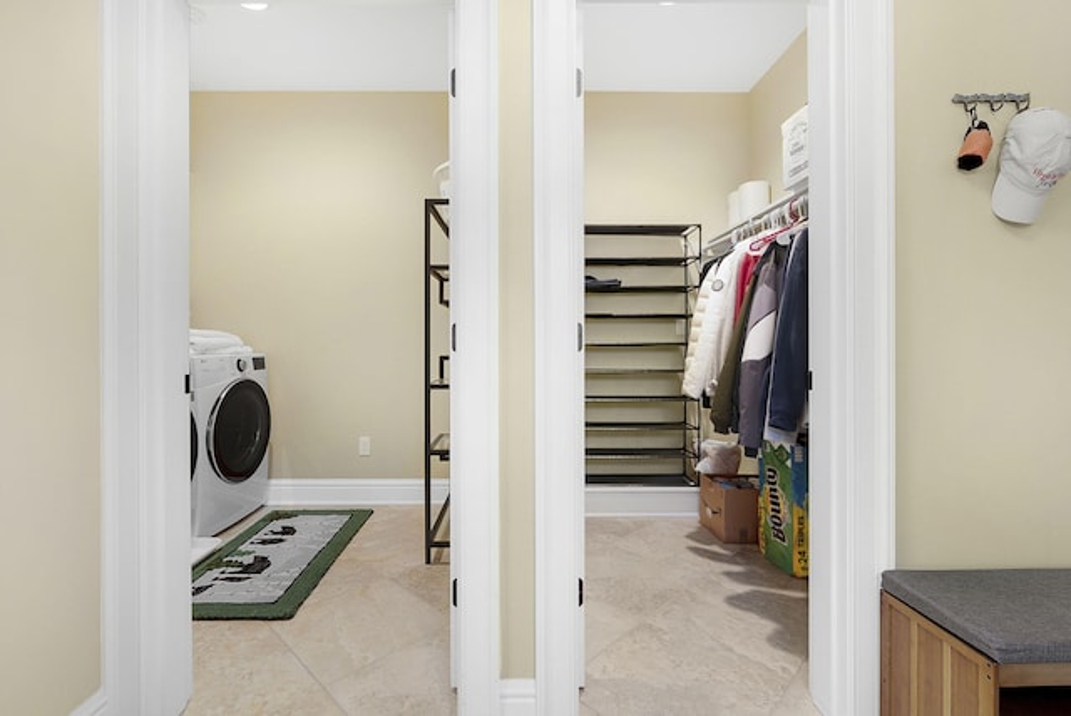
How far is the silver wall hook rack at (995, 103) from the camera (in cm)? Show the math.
Opposite edges: (951, 103), (1030, 102)
Physical span ≈ 20.9 cm
Span in the image = sqrt((1030 - 951)^2 + (103 - 102)^2) = 79 px
Focal length ≈ 500 px
Distance from the camera = focal length * physical span / span in the image = 500 * 20.9 / 79 = 132.3 cm
